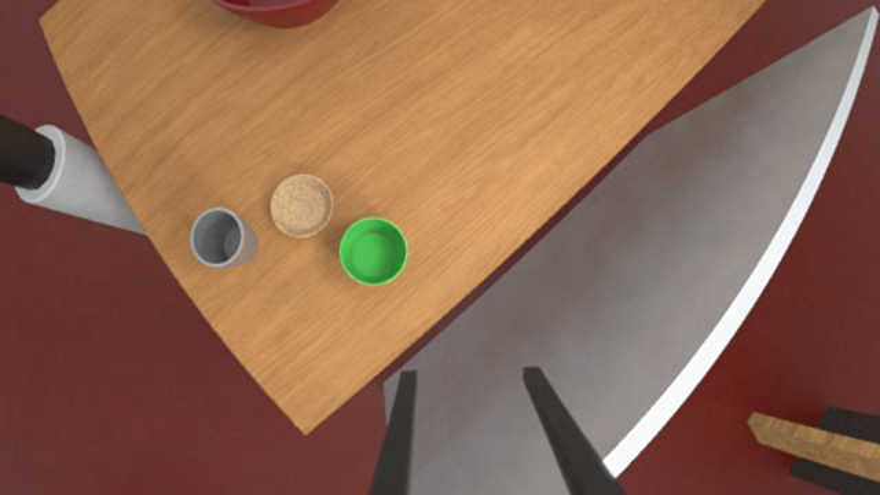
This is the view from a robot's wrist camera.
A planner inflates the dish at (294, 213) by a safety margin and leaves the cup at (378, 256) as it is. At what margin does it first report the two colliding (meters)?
0.025 m
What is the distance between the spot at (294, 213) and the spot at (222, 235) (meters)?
0.072 m
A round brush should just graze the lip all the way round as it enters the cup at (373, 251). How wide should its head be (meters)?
0.053 m
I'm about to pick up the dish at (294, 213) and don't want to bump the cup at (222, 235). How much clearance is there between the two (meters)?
0.021 m
